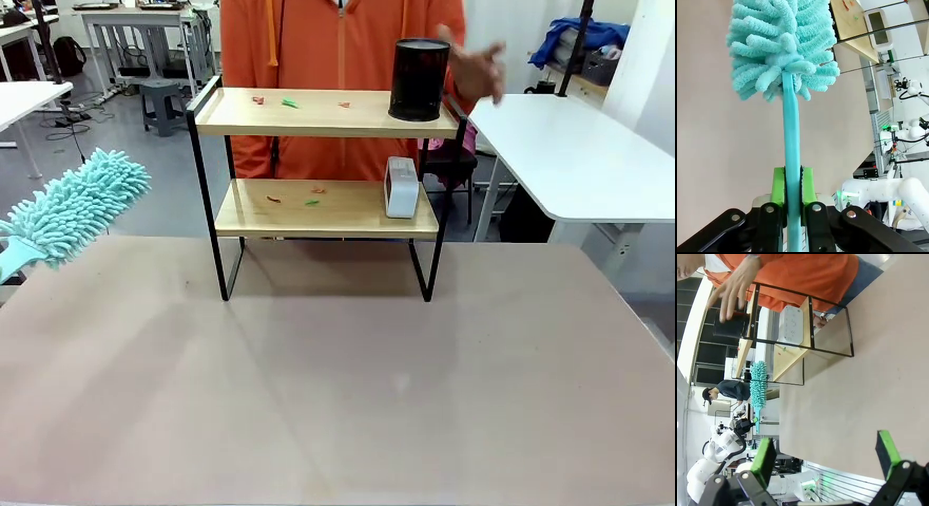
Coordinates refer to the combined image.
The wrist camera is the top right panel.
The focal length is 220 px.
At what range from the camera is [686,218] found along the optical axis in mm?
243

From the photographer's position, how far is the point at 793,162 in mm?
133

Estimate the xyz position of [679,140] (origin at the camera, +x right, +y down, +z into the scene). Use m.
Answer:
(-0.165, 0.019, 0.254)

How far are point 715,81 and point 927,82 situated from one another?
380.5cm

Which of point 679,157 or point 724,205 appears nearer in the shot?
point 679,157

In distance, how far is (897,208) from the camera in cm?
227.1

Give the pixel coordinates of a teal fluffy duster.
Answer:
(783,31)

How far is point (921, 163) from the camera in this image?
357.7cm

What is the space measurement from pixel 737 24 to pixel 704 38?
0.731ft

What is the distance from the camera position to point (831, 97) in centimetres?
70.4

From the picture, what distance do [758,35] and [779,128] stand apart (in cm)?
32.7

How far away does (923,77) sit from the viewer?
3292 millimetres

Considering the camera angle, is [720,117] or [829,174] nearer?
[720,117]

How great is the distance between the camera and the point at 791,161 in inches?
5.25

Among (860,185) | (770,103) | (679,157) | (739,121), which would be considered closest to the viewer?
(679,157)

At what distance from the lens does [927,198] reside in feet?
2.667

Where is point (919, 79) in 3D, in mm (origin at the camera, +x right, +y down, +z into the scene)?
(2050, -788, 3336)

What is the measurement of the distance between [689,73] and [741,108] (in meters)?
0.113
